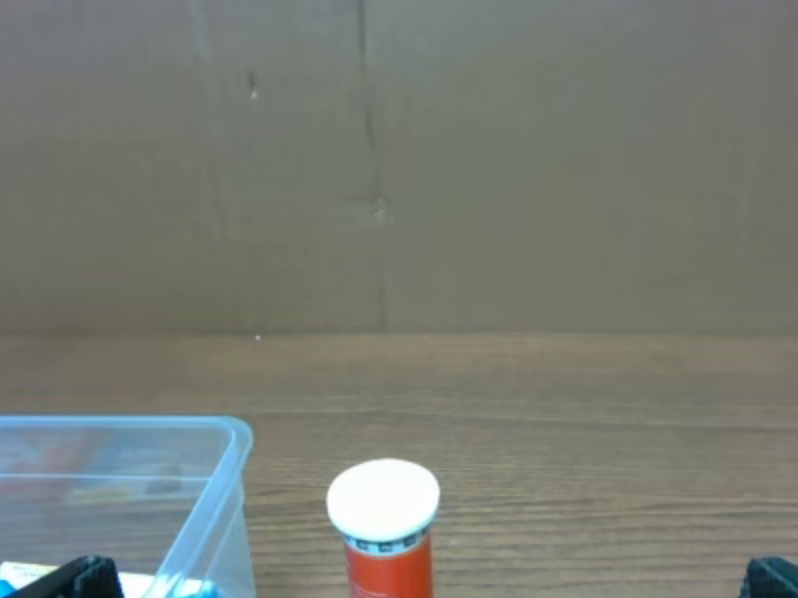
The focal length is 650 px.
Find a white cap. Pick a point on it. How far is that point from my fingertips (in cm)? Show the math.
Where the fingertips would meet: pixel (418, 595), depth ≈ 9.5 cm
White cap: pixel (383, 497), depth ≈ 19.7 cm
Forward = object depth - fingertip depth = 19.7 - 9.5 = 10.2 cm
Right of the fingertips ≈ -1.1 cm
Down from the fingertips ≈ 0.7 cm
Straight-line distance = √(forward² + right² + down²) = √(10.2² + (-1.1)² + 0.7²) = 10.3 cm
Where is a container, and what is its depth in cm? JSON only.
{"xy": [51, 491], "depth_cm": 34.1}
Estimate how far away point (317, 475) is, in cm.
43.7
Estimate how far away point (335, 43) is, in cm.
53.2
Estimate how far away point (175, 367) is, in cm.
59.6
